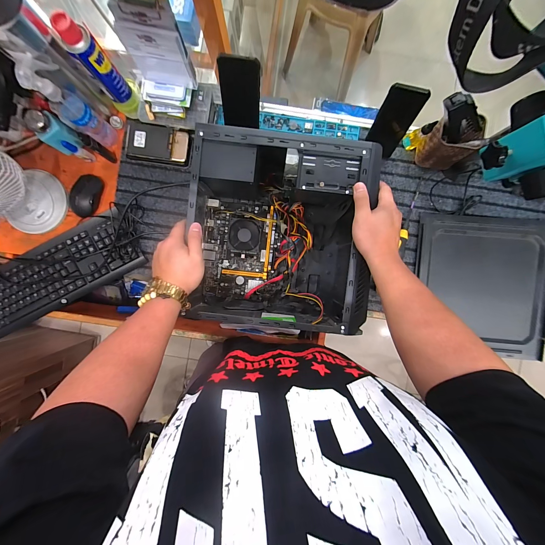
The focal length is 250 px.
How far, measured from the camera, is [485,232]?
23.73 inches

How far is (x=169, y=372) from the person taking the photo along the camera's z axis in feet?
4.494

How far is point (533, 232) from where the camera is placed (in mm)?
604

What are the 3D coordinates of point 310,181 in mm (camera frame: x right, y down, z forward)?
(68, -164, 461)

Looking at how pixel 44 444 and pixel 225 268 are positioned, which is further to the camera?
pixel 225 268

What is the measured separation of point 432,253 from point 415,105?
0.327m

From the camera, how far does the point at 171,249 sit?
1.390 ft

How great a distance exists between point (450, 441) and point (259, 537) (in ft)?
0.577

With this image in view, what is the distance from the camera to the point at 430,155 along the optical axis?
0.565m

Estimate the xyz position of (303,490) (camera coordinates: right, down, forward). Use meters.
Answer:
(0.024, 0.171, 0.200)

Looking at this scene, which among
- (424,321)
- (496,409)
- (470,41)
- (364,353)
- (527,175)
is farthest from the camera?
(364,353)

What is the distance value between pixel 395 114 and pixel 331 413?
570 millimetres

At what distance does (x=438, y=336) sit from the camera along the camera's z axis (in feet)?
1.080

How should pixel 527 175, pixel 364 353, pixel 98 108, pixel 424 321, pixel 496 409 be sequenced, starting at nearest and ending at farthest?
pixel 496 409
pixel 424 321
pixel 527 175
pixel 98 108
pixel 364 353

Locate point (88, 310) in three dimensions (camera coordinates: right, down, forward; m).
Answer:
(-0.560, 0.116, 0.772)

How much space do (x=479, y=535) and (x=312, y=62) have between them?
1.715 m

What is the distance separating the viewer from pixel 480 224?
609 mm

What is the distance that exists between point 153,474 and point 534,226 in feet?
2.844

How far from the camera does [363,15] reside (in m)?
0.953

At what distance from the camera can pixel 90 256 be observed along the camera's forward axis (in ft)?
1.995

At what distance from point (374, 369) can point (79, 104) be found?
152.2 centimetres

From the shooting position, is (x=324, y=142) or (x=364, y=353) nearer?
(x=324, y=142)

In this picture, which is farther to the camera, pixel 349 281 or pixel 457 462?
pixel 349 281
